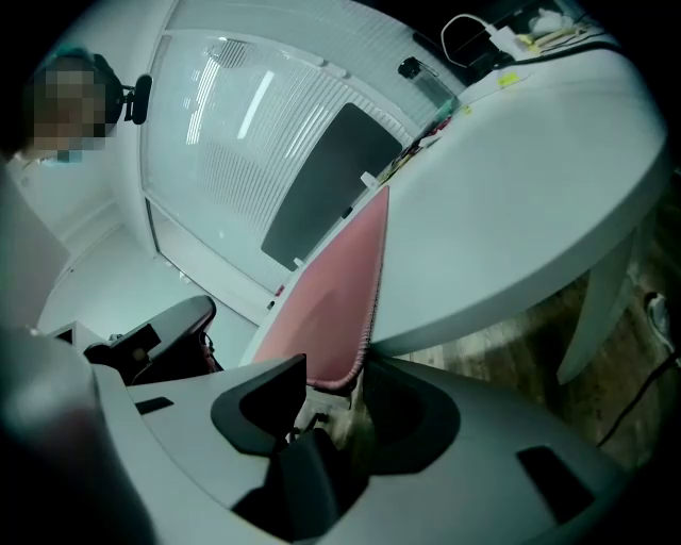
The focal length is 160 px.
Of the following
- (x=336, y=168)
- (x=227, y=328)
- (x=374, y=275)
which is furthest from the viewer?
(x=227, y=328)

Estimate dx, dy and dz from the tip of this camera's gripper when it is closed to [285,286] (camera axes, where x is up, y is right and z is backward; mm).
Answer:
(-37, -323, -884)

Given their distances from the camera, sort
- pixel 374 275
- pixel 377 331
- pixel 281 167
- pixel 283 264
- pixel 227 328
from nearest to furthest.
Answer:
pixel 377 331
pixel 374 275
pixel 281 167
pixel 283 264
pixel 227 328

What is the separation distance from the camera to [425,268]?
0.347 ft

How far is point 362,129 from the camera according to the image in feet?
1.360

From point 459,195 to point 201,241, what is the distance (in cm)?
145.3

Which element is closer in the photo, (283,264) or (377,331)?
(377,331)

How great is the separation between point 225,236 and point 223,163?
46.9cm

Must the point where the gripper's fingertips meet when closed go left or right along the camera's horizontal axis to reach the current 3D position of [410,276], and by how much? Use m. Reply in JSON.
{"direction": "right", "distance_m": 0.058}

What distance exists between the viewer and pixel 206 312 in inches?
4.60

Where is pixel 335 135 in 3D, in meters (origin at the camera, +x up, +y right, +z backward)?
(0.457, -0.007, -0.442)

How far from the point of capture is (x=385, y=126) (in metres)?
0.405

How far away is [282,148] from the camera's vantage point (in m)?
0.533

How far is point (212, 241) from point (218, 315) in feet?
3.444

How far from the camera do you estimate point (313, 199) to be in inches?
24.16

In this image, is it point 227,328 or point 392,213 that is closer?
point 392,213

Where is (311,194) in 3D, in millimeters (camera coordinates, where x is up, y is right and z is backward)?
(313, -106, -601)

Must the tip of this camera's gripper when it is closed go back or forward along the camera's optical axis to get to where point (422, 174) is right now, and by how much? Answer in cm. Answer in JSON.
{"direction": "forward", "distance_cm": 9.5}

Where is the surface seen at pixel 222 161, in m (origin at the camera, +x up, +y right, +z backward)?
(0.551, -0.567, -0.599)

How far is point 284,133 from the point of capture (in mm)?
492

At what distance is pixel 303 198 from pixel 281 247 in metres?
0.306

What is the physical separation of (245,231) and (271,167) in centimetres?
42.1

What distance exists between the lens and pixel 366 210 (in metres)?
0.314

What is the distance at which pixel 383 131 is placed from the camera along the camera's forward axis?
40.6 centimetres

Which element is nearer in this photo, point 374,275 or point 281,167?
point 374,275

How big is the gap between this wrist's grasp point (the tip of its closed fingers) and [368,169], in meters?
0.579

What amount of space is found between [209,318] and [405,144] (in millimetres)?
651
